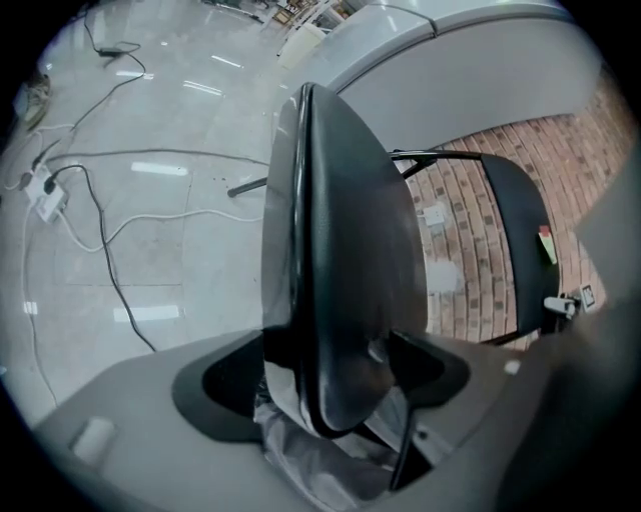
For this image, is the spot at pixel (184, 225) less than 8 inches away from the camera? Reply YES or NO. NO.
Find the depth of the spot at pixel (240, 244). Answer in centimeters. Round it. Approximately 41 centimeters.
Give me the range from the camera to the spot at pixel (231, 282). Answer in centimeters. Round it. Approximately 38 centimeters.
